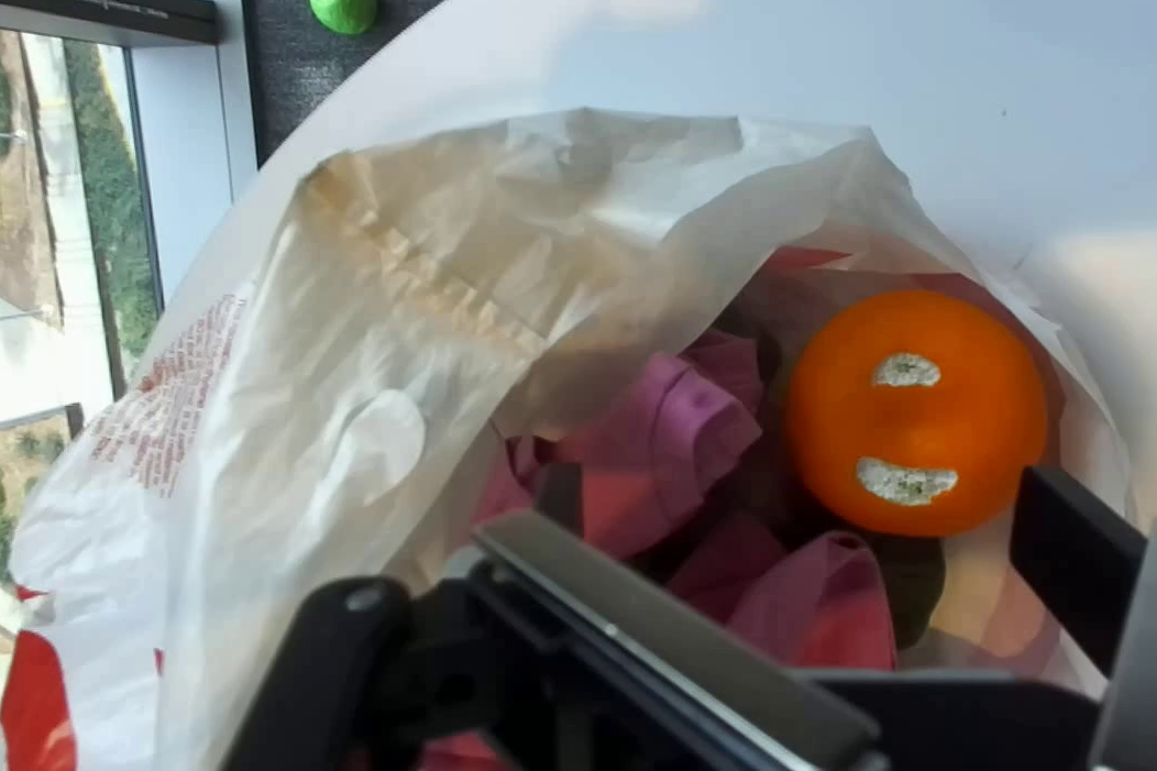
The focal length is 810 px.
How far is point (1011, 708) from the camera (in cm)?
8.8
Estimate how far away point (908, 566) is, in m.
0.28
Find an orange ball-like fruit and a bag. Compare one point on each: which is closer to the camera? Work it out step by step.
Orange ball-like fruit: pixel (916, 414), depth ≈ 22.4 cm
Bag: pixel (381, 308), depth ≈ 18.4 cm
Depths: 18.4 < 22.4
Answer: bag
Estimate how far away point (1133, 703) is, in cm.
7.7
